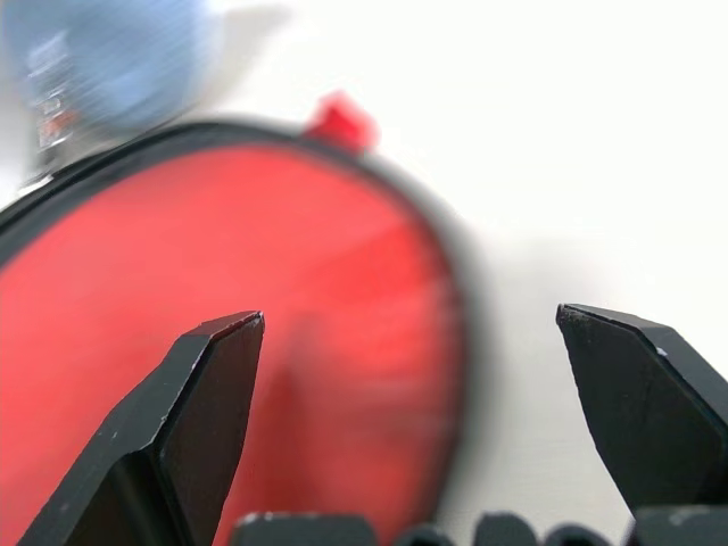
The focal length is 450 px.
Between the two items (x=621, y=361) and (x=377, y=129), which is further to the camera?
(x=377, y=129)

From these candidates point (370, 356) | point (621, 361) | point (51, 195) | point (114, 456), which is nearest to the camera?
point (114, 456)

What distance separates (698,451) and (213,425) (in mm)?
72

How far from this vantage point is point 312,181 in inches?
6.38

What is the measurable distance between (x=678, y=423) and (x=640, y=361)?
0.035ft

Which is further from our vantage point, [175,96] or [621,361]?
[175,96]

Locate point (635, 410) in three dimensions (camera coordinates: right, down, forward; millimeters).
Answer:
(47, 23, 75)

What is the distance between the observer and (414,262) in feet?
0.453

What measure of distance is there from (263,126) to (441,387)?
0.423 ft

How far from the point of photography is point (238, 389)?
87 mm

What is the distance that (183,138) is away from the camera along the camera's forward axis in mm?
183

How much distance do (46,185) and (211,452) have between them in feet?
0.524

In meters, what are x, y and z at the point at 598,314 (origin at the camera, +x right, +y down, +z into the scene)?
(0.046, 0.008, 0.086)

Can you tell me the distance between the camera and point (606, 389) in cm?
8.3

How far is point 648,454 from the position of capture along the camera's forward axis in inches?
2.84

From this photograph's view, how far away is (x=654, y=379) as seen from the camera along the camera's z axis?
7.0 cm

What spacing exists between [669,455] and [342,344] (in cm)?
7.7

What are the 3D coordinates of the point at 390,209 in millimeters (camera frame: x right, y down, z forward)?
(11, -21, 151)

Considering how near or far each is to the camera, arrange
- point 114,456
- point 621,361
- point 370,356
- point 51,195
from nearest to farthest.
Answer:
point 114,456
point 621,361
point 370,356
point 51,195

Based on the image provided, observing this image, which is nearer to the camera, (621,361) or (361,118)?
(621,361)

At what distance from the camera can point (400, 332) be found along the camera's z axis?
12.5 cm

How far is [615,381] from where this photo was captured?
8.0 cm

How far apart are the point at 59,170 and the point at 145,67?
0.177 ft
